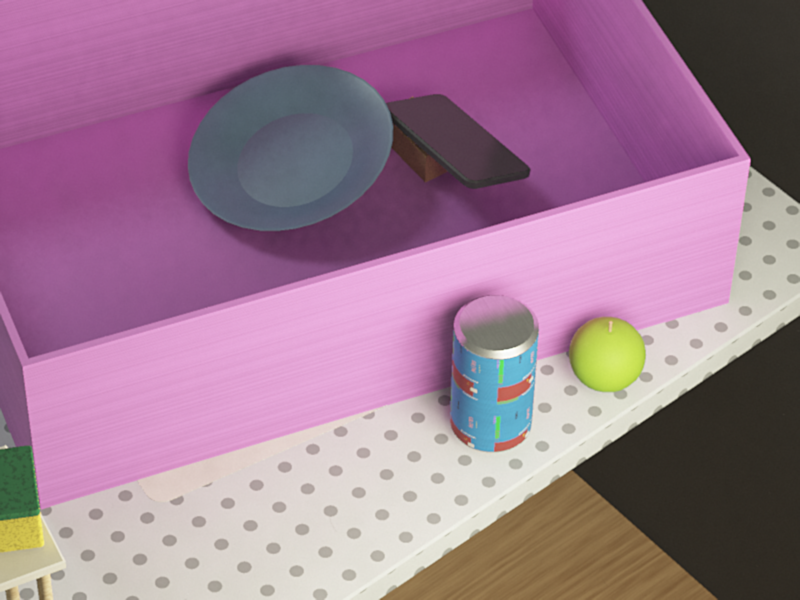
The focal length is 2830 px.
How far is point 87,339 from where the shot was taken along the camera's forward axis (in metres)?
2.332

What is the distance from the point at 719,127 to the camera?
2272 millimetres

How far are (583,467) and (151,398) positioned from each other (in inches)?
50.30

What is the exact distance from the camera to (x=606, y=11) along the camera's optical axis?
243.8cm

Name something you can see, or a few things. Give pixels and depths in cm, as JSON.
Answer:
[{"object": "plate", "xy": [290, 147], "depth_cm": 246.1}]

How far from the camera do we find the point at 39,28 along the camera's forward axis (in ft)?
7.869

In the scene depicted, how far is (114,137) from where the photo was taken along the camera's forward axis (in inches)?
98.09

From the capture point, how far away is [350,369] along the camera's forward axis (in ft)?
7.352

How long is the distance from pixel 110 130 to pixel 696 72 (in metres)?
0.629

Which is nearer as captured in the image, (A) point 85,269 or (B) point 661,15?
(A) point 85,269

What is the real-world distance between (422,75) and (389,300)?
0.407 meters

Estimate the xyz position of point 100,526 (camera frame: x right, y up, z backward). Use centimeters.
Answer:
(-23.3, -17.6, -220.5)

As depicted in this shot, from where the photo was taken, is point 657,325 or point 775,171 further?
point 775,171

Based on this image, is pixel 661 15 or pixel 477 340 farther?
pixel 661 15

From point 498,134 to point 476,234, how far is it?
0.329m

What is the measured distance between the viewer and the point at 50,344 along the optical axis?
2.327 m

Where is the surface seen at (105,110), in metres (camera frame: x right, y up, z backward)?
(-0.259, 0.167, -2.496)

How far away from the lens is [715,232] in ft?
7.537
